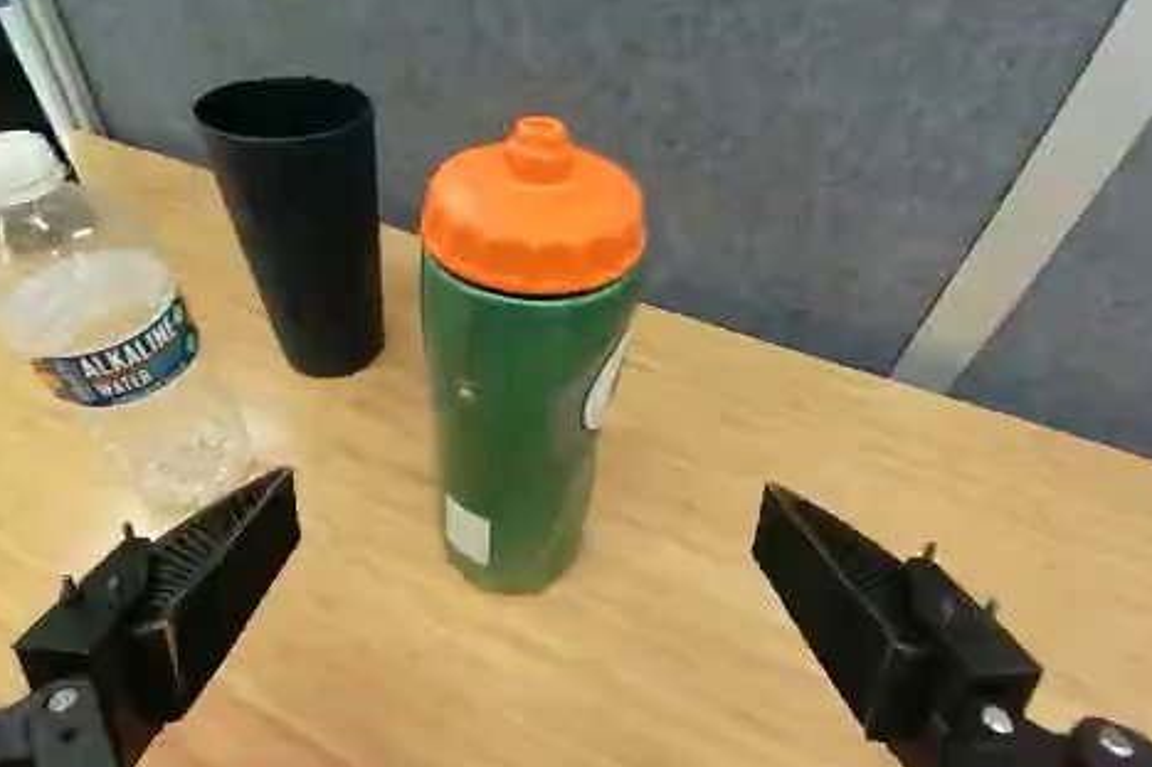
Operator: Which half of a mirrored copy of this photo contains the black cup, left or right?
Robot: Right
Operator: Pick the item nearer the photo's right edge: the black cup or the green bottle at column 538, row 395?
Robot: The green bottle
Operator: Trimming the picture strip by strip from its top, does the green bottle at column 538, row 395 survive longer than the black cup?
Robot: Yes
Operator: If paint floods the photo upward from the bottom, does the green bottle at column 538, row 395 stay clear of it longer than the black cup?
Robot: No
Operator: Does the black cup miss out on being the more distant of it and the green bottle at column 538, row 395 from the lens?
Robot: No
